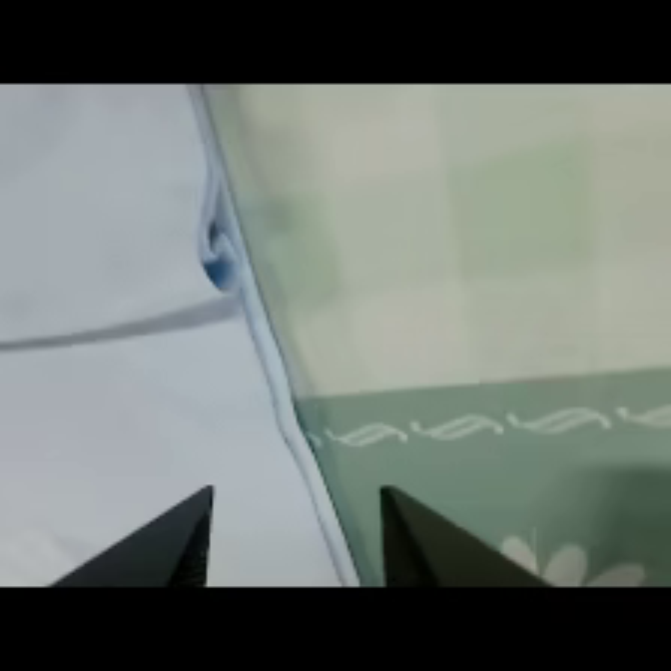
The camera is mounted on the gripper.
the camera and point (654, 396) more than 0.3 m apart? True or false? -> false
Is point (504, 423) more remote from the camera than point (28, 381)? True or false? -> false
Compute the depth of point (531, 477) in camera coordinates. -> The camera is 0.269 m from point (531, 477).
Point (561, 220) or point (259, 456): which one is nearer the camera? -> Point (561, 220) is nearer.
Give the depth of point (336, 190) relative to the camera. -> Roughly 0.236 m from the viewpoint.
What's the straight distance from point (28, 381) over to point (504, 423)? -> approx 0.221 m
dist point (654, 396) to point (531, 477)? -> I'd say 0.055 m.
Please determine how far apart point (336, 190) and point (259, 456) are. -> roughly 0.129 m
